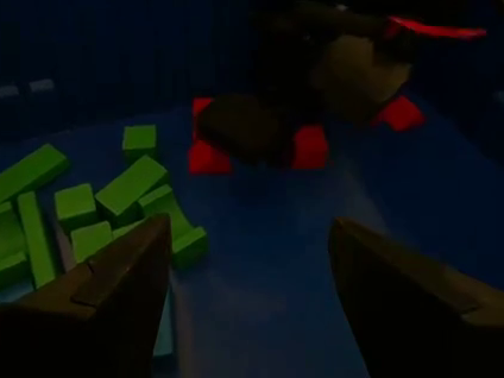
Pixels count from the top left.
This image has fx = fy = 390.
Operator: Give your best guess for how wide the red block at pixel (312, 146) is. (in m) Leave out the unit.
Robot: 0.032
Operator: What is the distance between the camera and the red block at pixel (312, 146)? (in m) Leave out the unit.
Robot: 0.363
